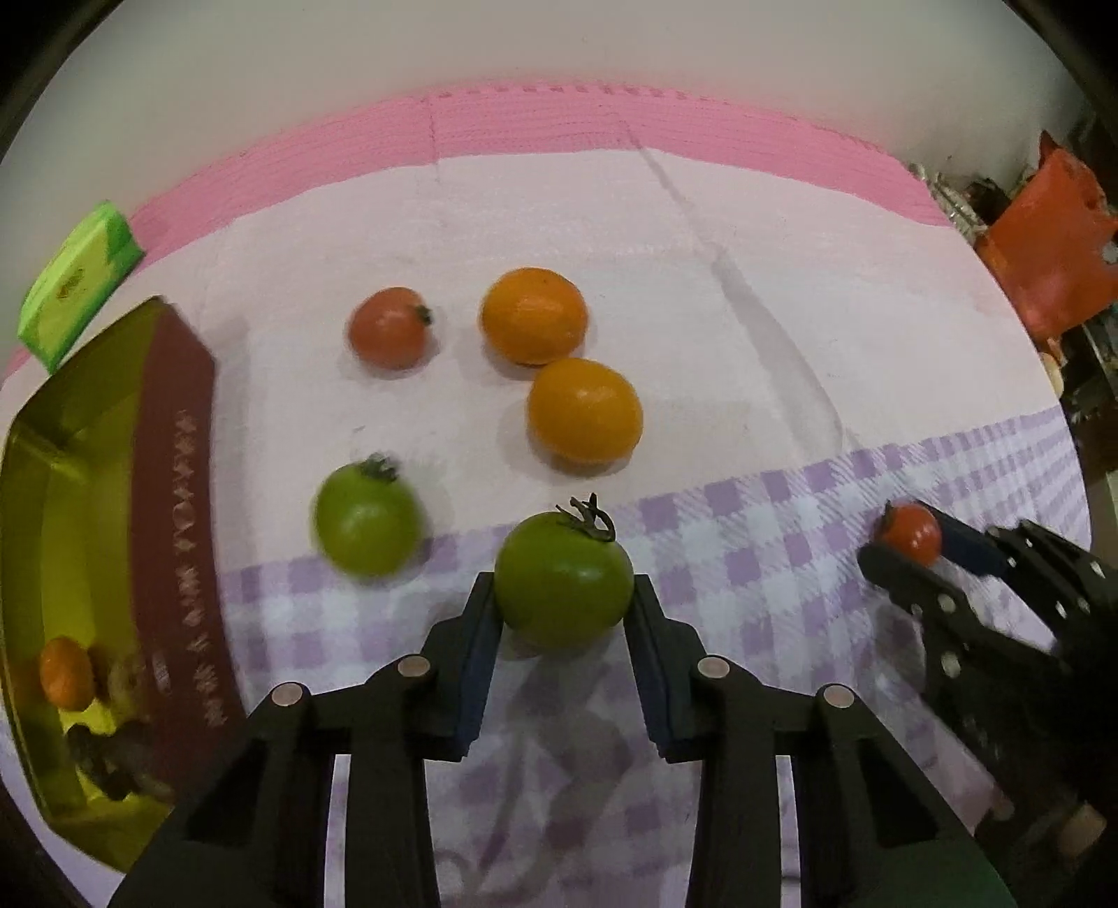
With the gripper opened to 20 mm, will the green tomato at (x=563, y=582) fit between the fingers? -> no
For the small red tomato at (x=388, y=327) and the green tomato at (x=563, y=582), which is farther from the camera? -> the small red tomato
